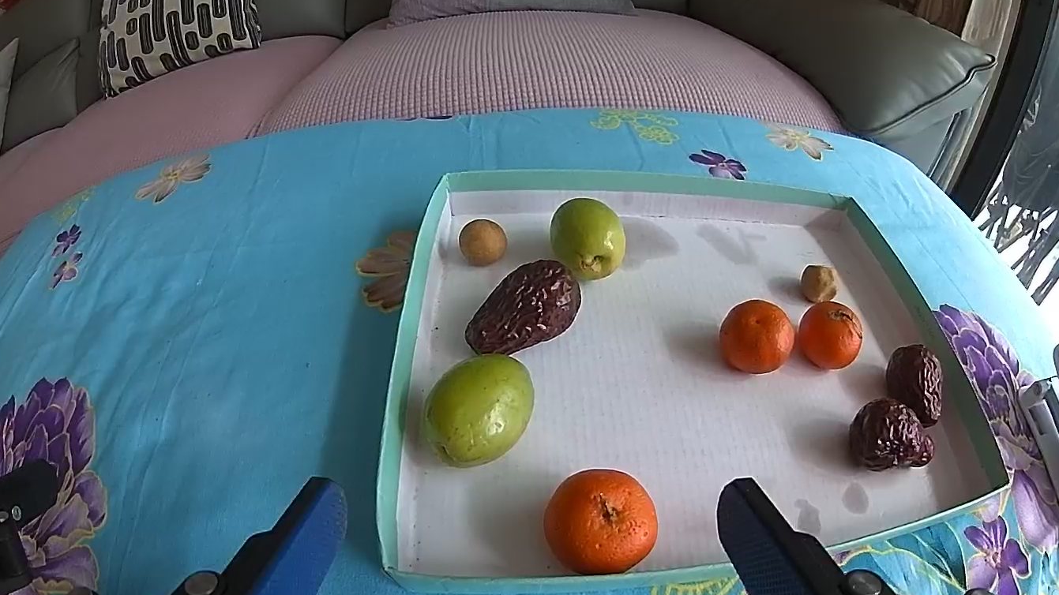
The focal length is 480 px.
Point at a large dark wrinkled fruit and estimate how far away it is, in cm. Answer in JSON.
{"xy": [532, 307], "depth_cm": 21.2}
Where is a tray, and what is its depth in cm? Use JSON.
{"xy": [633, 392], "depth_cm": 21.6}
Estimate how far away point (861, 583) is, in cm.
6.3
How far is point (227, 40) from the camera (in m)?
0.62
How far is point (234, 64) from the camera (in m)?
0.60
